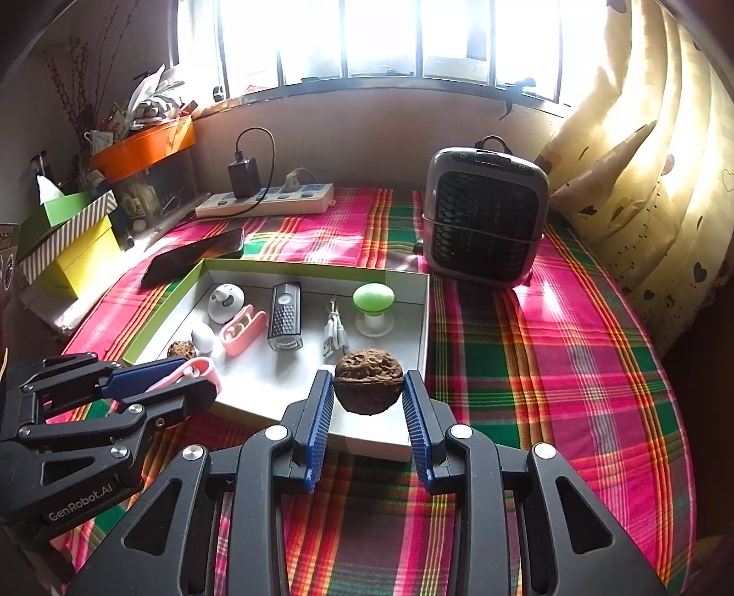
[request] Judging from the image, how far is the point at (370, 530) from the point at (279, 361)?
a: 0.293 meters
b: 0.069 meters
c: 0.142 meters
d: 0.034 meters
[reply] c: 0.142 meters
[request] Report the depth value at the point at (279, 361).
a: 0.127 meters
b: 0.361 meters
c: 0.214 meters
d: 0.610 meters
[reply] c: 0.214 meters
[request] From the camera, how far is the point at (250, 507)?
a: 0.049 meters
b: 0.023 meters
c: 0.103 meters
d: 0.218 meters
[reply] a: 0.049 meters
